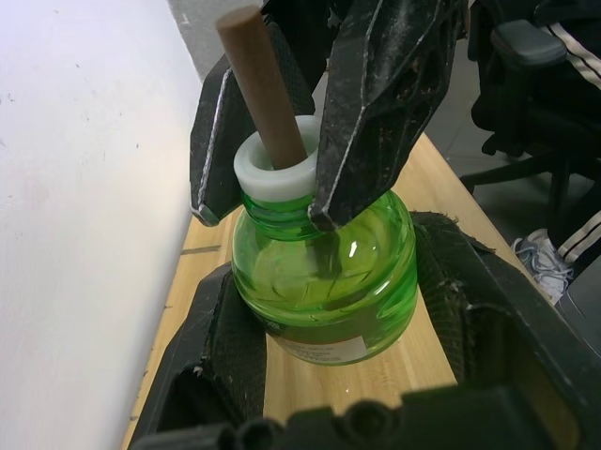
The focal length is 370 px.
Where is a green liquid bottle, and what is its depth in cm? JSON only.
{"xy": [324, 280], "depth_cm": 7.1}
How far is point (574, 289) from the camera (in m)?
0.378
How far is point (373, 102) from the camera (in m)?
0.059
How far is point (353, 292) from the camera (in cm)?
7.2
